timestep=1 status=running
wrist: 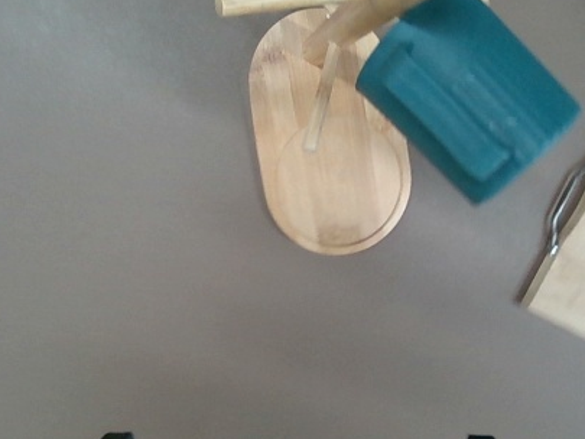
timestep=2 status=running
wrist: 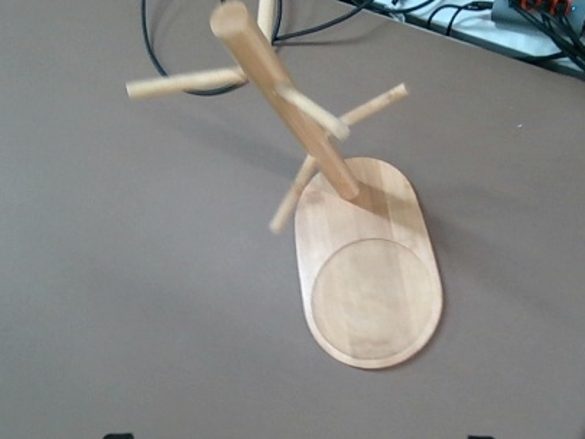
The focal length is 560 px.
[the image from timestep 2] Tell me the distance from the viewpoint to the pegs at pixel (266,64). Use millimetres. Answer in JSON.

{"result_mm": 362}

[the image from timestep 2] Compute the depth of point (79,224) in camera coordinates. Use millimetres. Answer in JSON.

{"result_mm": 698}

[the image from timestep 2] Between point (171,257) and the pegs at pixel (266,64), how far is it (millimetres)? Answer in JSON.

{"result_mm": 336}

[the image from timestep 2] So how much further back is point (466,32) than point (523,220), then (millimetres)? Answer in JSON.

{"result_mm": 89}

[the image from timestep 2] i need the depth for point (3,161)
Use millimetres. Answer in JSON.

{"result_mm": 773}

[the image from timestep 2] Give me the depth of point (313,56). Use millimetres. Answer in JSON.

{"result_mm": 660}

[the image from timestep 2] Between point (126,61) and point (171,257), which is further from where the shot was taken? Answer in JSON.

{"result": "point (126,61)"}

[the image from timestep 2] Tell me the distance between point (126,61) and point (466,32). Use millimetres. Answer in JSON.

{"result_mm": 428}

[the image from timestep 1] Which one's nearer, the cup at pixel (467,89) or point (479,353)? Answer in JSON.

{"result": "cup at pixel (467,89)"}

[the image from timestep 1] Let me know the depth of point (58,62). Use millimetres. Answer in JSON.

{"result_mm": 478}

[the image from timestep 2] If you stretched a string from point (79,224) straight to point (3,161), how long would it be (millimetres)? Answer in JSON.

{"result_mm": 167}

